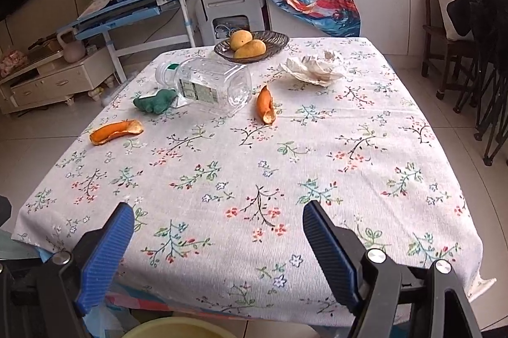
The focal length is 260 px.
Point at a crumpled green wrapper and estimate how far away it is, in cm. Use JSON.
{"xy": [154, 102], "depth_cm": 35.9}
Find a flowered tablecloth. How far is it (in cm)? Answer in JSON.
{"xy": [260, 173], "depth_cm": 23.8}
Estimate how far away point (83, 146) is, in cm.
34.1
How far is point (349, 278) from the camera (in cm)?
6.3
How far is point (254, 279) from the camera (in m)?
0.156
